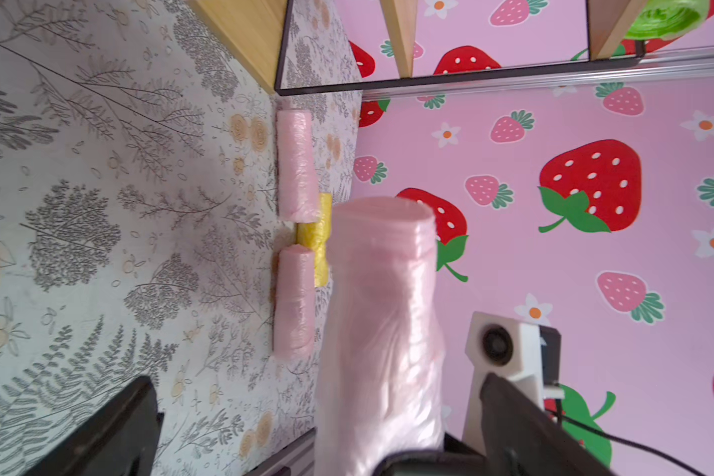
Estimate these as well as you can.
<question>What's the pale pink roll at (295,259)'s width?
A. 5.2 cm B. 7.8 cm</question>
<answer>A</answer>
